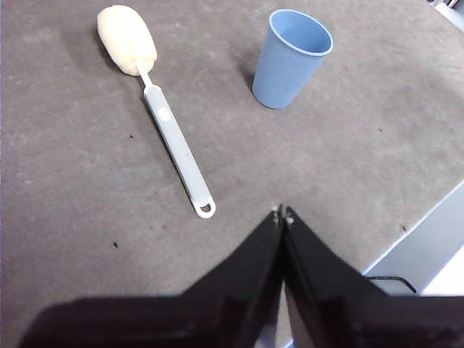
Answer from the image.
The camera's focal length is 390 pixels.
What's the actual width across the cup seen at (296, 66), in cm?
The cup seen at (296, 66): about 7.0 cm.
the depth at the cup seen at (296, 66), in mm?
Its depth is about 456 mm.
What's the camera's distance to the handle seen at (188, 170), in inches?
Somewhere near 15.5 in.
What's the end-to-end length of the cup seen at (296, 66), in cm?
It's 12.2 cm long.
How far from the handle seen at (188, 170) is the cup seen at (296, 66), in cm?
Estimated: 17.2 cm.
